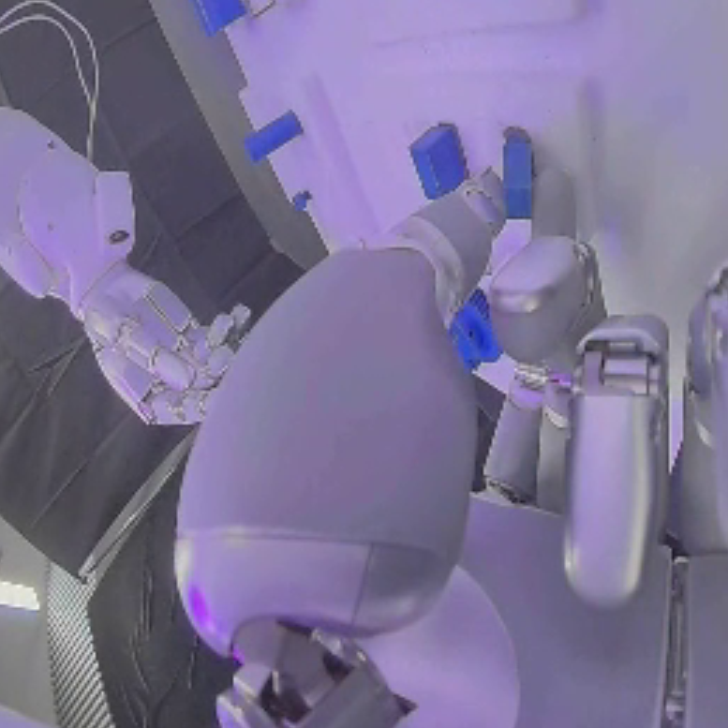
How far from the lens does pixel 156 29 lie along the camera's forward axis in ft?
2.79

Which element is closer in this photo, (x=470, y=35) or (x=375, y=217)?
(x=470, y=35)

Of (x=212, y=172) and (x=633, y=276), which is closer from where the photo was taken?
(x=633, y=276)

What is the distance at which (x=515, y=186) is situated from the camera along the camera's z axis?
0.363 ft

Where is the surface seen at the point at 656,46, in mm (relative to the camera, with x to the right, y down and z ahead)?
(70, -63, 61)

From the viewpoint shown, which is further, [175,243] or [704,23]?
[175,243]

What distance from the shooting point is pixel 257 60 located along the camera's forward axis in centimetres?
27.4

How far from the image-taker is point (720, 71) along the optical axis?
0.05 m

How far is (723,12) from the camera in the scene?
0.139ft

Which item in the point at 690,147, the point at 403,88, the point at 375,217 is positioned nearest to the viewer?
the point at 690,147

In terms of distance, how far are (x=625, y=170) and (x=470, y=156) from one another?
0.211ft

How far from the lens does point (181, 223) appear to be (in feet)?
3.63

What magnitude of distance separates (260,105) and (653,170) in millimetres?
316

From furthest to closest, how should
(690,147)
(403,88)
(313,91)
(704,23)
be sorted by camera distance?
(313,91) → (403,88) → (690,147) → (704,23)

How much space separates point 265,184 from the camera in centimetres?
53.1

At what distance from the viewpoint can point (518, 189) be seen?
0.11 m

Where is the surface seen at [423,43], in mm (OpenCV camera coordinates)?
(19, -101, 128)

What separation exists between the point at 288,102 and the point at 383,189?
0.300 ft

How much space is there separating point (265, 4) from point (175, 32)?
442 mm

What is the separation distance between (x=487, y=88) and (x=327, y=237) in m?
0.31

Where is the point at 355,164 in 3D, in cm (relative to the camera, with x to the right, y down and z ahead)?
(-0.9, -10.7, 24.5)

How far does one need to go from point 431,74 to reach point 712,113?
10.7 cm

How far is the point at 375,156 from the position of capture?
0.710 feet
